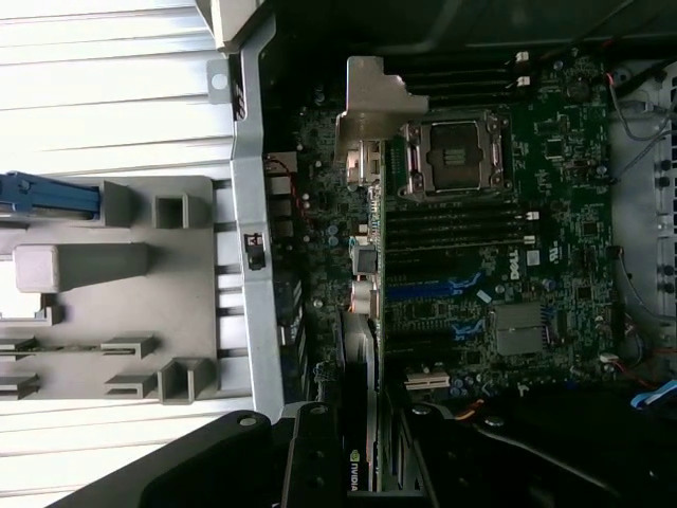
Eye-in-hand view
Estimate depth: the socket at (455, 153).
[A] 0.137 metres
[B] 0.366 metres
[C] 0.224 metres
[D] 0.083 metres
B

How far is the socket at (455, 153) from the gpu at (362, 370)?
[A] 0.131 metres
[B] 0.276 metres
B

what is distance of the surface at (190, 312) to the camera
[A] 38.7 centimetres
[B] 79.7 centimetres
A

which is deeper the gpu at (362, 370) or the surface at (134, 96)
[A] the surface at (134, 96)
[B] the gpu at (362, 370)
A

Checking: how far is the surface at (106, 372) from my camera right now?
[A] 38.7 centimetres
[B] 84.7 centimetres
A

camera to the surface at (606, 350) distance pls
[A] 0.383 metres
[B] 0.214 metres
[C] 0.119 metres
A

